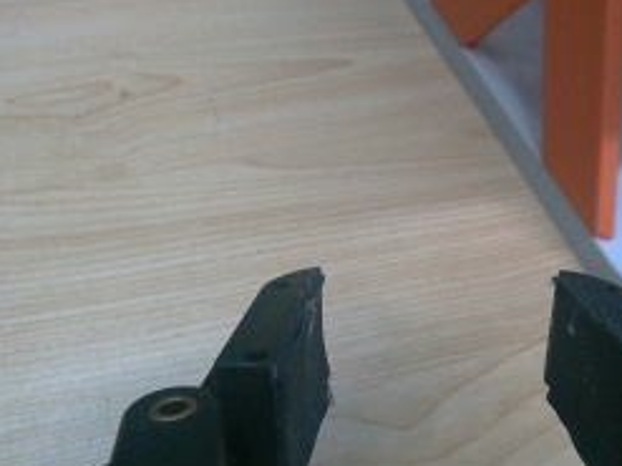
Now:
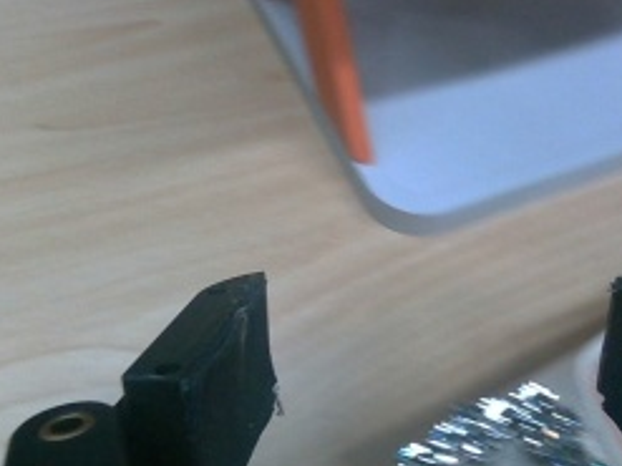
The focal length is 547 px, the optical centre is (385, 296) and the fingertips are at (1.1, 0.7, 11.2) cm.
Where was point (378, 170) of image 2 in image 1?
[616, 245]
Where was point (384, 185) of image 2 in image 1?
out of view
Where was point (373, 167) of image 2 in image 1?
[612, 242]
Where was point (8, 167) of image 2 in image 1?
[219, 203]
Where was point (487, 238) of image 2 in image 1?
out of view
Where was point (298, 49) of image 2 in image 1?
[512, 107]
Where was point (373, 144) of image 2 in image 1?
[616, 219]
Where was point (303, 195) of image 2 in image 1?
[530, 264]
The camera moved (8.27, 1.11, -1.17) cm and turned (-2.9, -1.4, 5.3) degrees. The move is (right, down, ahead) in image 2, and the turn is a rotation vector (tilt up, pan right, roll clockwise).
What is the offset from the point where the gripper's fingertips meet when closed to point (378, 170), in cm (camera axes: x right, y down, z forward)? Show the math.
Same point in image 1: (616, 245)
Lens distortion: small
Corrected for the turn = (616, 245) rotated by (2.9, 1.4, -5.3) degrees = (626, 194)
Disparity in x = 626 - 378 = 248 px
Pixels from centre = 626 - 385 = 241 px
Depth = (focal length · move right - pixels from centre · move ahead) / disparity = (547 · 8.27 - 241 · (-1.17)) / 248 = (4523.69 - (-281.97)) / 248 = 4805.66 / 248 = 19.4 cm
Right of the camera = (x - centre x) · depth / focal length = (378 - 385) · 19.4 / 547 = -0.2 cm
Down from the camera = (y - centre y) · depth / focal length = (170 - 296) · 19.4 / 547 = -4.5 cm
Offset = (right, down, depth) - fingertips = (-0.2, -4.5, 19.4) - (1.1, 0.7, 11.2) = (-1.3, -5.2, 8.2) cm
Is that point where the fingertips would close? no
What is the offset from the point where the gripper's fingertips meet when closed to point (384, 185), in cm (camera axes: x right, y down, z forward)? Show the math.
Same point in image 1: out of view, so can't triangulate
Depth by eye ≈ 19.0 cm
Right of the camera = (x - centre x) · depth / focal length = (384 - 385) · 19.0 / 547 = 0.0 cm
Down from the camera = (y - centre y) · depth / focal length = (185 - 296) · 19.0 / 547 = -3.9 cm
Offset = (right, down, depth) - fingertips = (0.0, -3.9, 19.0) - (1.1, 0.7, 11.2) = (-1.1, -4.6, 7.8) cm
Is that point where the fingertips would close? no
